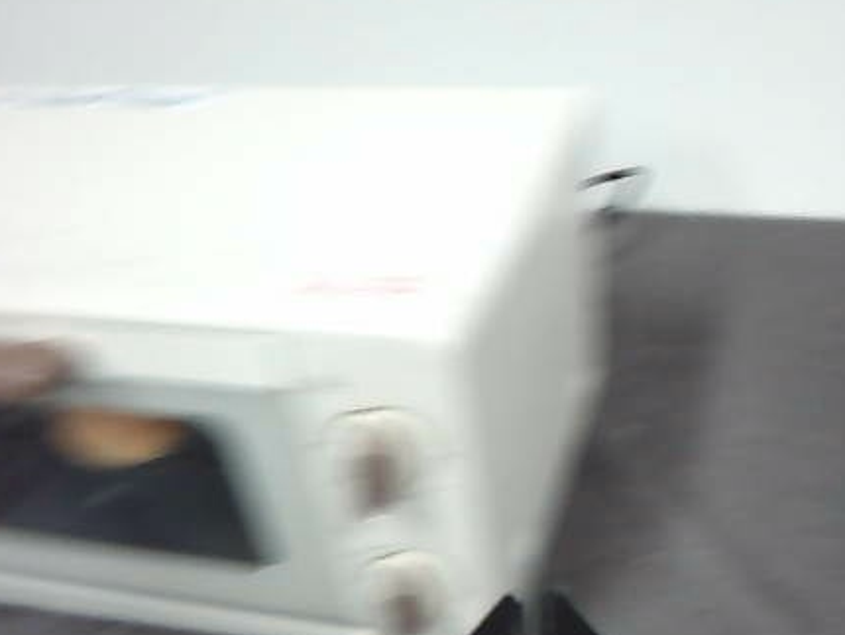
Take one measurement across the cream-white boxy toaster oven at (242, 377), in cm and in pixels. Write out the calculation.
Physical span: about 27.3 cm
Opposite edges: (240, 634), (245, 89)
Apparent span = sqrt((245 - 240)^2 + (634 - 89)^2) = 545 px
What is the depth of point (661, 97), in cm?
67.7
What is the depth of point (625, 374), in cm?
58.5
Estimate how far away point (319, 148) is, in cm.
39.8
